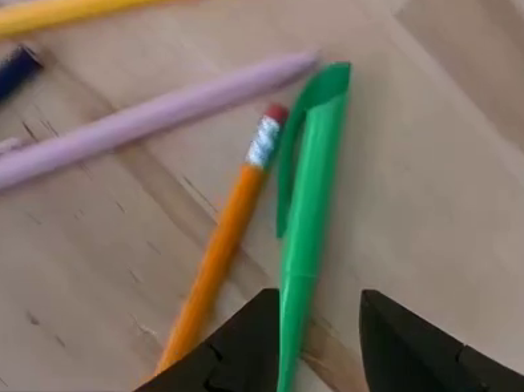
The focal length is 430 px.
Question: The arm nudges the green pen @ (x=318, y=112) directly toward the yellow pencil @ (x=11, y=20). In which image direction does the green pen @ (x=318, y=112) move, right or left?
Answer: left

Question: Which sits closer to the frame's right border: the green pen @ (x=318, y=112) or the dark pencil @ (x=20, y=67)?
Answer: the green pen

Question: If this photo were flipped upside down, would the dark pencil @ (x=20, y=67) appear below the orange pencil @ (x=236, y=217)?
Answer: yes

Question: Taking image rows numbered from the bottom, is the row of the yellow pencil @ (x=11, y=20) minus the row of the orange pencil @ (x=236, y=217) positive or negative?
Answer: positive

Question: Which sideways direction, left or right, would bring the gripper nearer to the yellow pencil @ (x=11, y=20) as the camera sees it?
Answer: left

